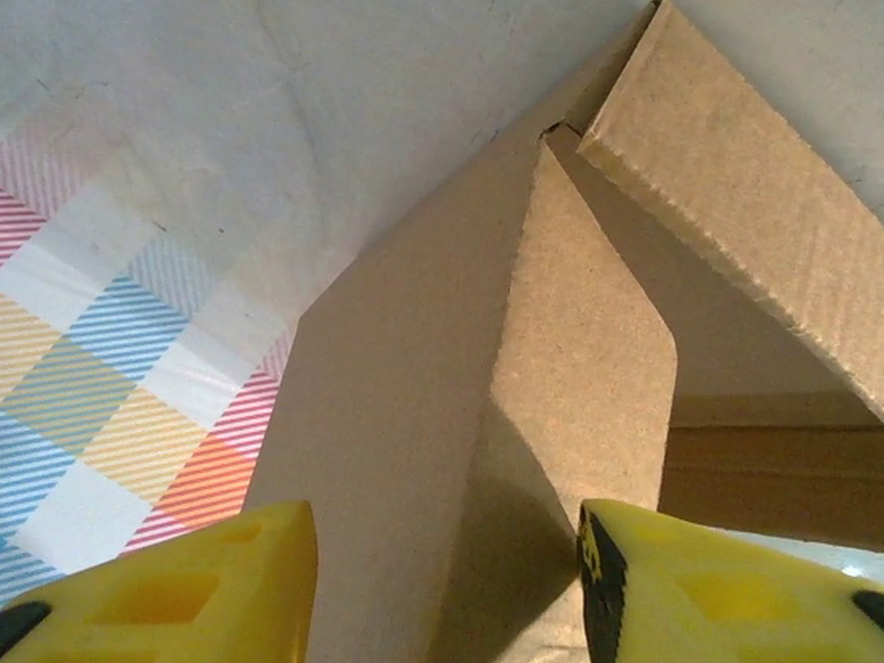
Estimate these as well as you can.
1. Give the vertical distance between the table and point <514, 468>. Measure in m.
0.086 metres.
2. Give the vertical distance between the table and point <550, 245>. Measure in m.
0.040 metres.
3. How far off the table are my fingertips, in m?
0.104 metres.
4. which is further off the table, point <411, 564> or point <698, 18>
Point <411, 564>.
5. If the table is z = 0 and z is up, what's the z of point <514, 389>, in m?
0.072 metres.
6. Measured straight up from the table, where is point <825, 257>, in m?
0.024 metres.
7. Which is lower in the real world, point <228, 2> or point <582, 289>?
Point <228, 2>.
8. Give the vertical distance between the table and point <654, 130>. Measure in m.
0.030 metres.
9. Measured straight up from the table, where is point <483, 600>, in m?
0.108 metres.
